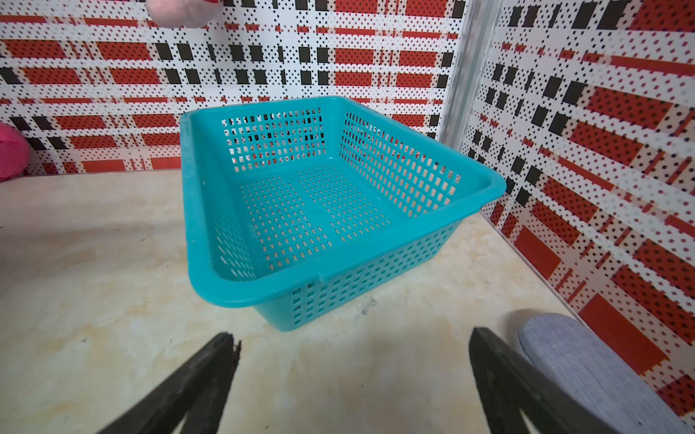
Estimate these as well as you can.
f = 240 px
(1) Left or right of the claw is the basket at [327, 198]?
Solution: Left
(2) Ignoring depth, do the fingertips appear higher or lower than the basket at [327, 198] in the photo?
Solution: Lower
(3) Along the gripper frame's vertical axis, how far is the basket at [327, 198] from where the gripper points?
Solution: Down by 6.3 cm
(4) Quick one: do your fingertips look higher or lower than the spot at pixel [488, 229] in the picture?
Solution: Lower
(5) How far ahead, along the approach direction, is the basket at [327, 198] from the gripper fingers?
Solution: Around 29.2 cm
